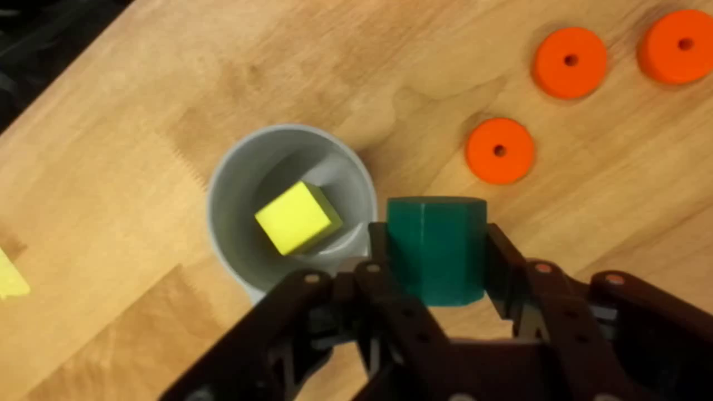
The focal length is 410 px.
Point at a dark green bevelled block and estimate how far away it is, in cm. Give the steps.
Position in the image: (436, 224)
Opposite edges: (436, 197), (436, 306)
Apparent span = 306 − 197 = 109 px
True span ≈ 4.0 cm
Distance = focal length × true span ÷ apparent span = 410 × 4.0 ÷ 109 = 15.0 cm
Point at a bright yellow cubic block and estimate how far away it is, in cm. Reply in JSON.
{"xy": [298, 219], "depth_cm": 22.2}
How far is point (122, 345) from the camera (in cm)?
28.3
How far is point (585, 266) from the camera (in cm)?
23.5
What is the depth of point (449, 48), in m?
0.24
